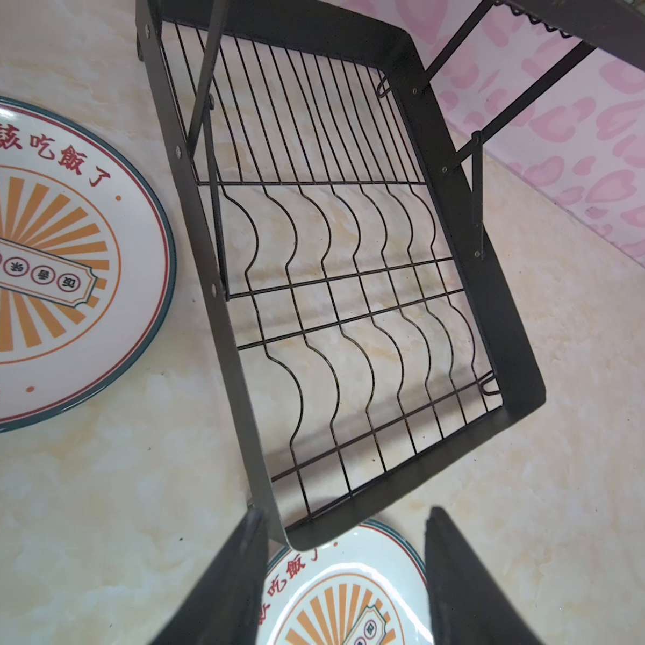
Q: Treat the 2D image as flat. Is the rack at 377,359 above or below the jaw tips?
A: Above.
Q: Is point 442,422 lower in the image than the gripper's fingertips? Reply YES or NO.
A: NO.
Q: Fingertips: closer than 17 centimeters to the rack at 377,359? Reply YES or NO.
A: NO.
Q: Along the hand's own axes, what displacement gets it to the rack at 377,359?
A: 2.9 centimeters right, 9.5 centimeters down, 22.5 centimeters forward.
